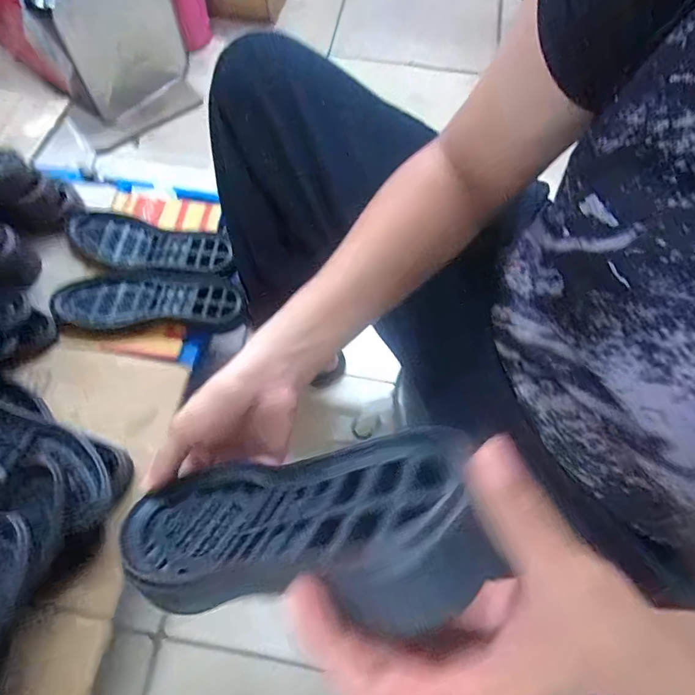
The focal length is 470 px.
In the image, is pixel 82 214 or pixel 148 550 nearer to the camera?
pixel 148 550

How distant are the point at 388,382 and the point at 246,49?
19.48 inches

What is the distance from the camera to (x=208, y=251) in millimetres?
649

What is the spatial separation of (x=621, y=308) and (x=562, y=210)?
0.058 m

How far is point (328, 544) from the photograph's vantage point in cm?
17.4

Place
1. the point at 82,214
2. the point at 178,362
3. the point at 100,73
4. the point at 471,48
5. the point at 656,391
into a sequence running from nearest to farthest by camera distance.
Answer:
1. the point at 656,391
2. the point at 178,362
3. the point at 82,214
4. the point at 100,73
5. the point at 471,48

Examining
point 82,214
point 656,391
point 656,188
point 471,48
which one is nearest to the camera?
point 656,188

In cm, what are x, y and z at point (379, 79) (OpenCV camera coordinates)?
(7.2, -61.4, 107.7)

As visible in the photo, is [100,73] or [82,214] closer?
[82,214]

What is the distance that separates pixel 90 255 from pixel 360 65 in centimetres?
79.4

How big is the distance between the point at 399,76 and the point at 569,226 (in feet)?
3.288

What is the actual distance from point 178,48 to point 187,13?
2.85 inches

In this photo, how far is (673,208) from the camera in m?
0.199

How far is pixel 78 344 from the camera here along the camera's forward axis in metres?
0.621

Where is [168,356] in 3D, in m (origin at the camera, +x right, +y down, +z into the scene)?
(-0.235, 0.012, 0.617)

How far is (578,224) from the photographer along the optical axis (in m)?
0.234

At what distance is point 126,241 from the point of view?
68.6cm

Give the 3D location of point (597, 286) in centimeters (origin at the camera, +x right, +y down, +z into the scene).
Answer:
(12.6, -3.1, 23.8)

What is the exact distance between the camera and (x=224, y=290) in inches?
24.93

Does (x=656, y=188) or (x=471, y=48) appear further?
(x=471, y=48)

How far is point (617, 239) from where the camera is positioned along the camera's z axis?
21.9 centimetres

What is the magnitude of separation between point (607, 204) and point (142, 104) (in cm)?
106.8

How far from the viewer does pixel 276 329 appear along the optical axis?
32.0cm
